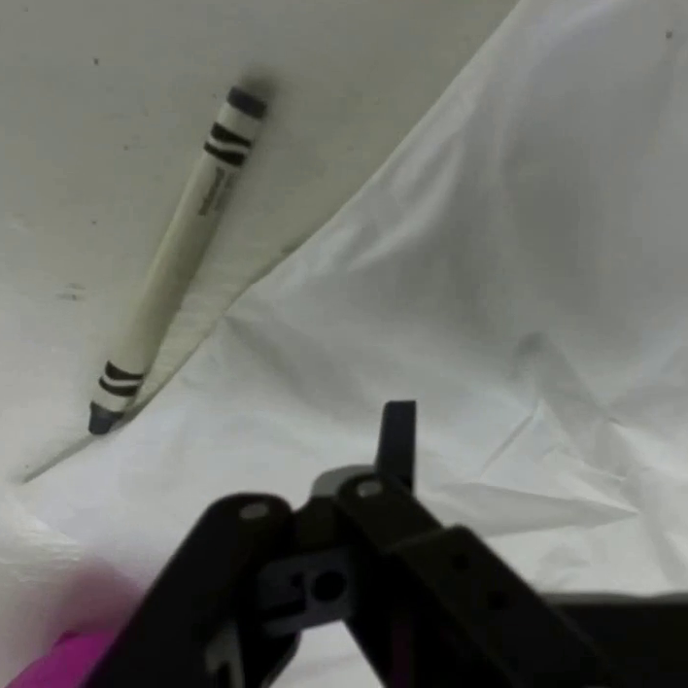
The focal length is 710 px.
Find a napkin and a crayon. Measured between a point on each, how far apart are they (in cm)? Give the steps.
Napkin: pixel (580, 241), depth ≈ 17.3 cm
Crayon: pixel (176, 257), depth ≈ 16.4 cm
Difference across the image ≈ 9.5 cm
Depth difference = 17.3 − 16.4 = 0.9 cm
Distance = √(difference across the image² + depth difference²) = √(9.5² + 0.9²) = 9.5 cm
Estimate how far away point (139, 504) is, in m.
0.19
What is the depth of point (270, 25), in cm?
15.2
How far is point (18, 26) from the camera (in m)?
0.15
